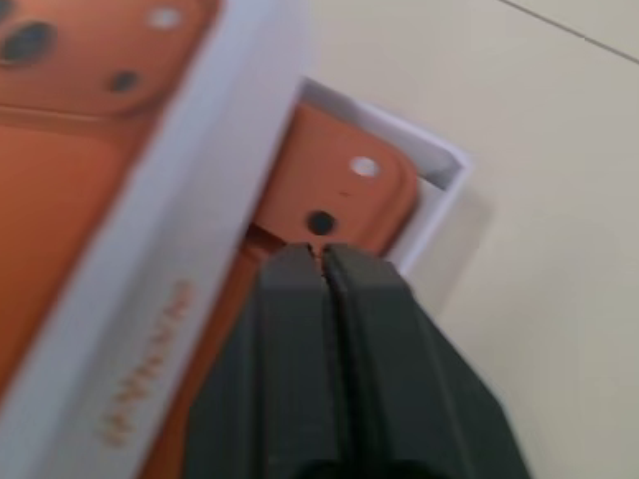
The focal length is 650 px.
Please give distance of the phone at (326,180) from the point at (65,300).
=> I'd say 74 millimetres.
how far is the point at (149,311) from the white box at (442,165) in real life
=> About 104 millimetres, straight-line.
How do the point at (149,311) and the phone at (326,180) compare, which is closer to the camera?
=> The point at (149,311), it seems.
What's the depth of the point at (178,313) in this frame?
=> Depth: 114 millimetres.
